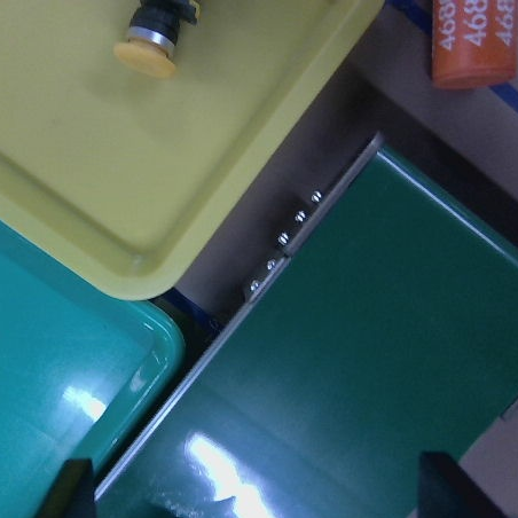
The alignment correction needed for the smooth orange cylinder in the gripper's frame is 5 inches right and 7 inches up.
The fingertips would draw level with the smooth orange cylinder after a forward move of 6 inches.
